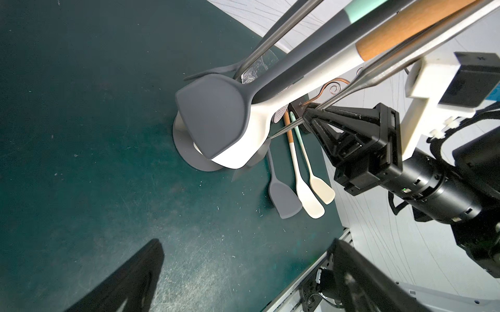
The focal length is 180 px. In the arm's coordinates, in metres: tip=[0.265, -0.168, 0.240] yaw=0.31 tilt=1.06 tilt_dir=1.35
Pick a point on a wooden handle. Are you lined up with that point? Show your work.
Wooden handle: pixel (424, 12)
Where the gripper would land if lowered straight down: (142, 234)
Offset right in the picture ≈ 0.048 m
Offset up in the picture ≈ 0.116 m
Picture right, in the arm's axes = (cos(yaw), sin(yaw)) = (cos(0.31), sin(0.31)) = (0.952, 0.305)
Picture up, in the arm's axes = (-sin(yaw), cos(yaw)) = (-0.305, 0.952)
Move = offset right × picture right + offset up × picture up = 0.048 × (0.952, 0.305) + 0.116 × (-0.305, 0.952) = (0.010, 0.125) m
New position = tip + move = (0.265, -0.168) + (0.010, 0.125) = (0.275, -0.043) m
Distance to move = √(0.010² + 0.125²) = 0.125 m
Lined up (within 0.02 m)? 0.125 ≥ 0.02, so no
